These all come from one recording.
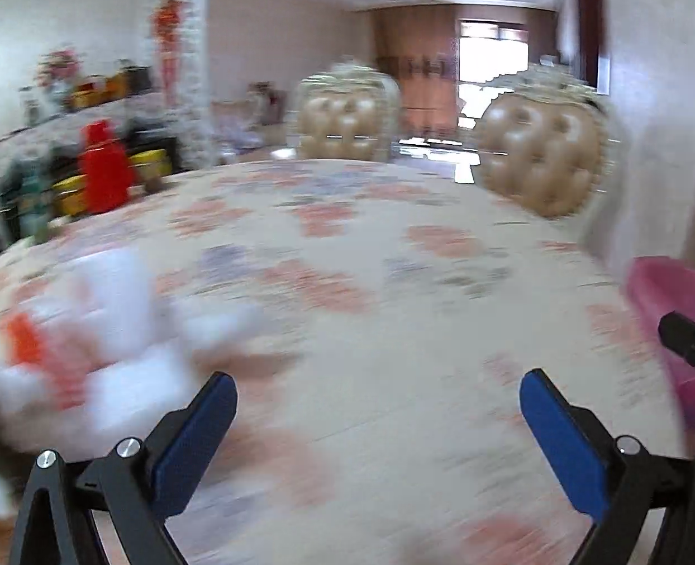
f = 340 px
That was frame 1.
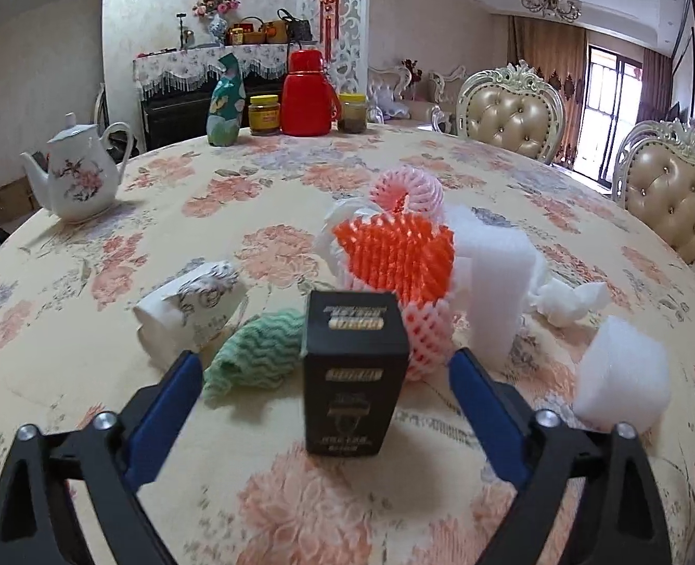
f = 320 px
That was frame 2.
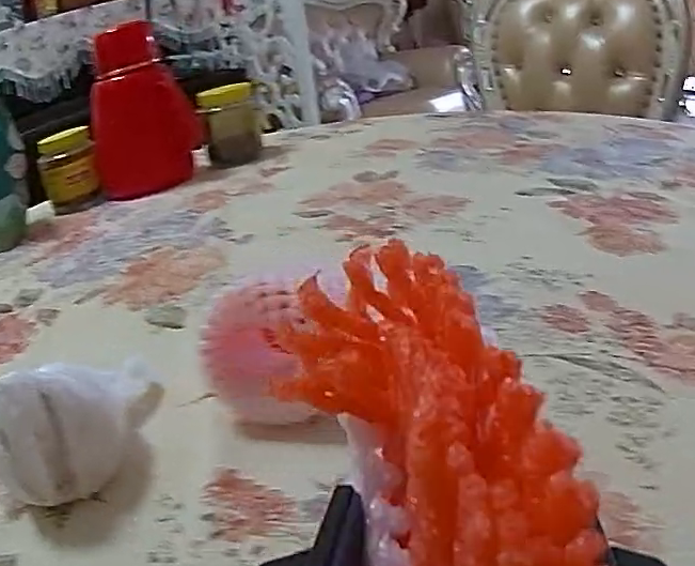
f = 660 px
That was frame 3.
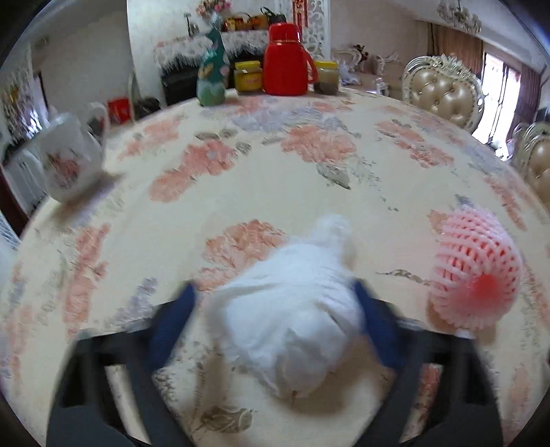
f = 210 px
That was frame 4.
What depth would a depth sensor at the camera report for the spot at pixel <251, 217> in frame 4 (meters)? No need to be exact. Approximately 0.2 meters
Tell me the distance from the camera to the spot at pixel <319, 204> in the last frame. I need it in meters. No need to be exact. Approximately 0.2 meters
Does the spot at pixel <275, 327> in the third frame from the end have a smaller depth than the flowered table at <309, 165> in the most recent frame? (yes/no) Yes
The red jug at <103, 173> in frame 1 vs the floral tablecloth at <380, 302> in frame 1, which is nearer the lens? The floral tablecloth
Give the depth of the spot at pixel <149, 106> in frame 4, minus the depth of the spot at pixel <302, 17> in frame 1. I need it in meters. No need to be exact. -2.0 meters
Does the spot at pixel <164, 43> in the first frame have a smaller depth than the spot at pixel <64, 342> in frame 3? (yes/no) No
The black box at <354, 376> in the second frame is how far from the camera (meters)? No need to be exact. Approximately 0.1 meters
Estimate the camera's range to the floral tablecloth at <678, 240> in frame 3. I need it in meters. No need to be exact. Approximately 0.5 meters
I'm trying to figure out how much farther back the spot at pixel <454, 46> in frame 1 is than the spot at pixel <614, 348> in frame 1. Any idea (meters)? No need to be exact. Approximately 4.0 meters
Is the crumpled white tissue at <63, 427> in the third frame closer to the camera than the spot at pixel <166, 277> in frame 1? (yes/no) Yes
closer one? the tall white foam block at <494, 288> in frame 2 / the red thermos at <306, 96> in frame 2 The tall white foam block
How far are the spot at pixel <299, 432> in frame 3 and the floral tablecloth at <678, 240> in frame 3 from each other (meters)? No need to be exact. Approximately 0.3 meters
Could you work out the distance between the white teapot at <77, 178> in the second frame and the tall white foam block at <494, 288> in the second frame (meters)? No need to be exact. Approximately 0.5 meters
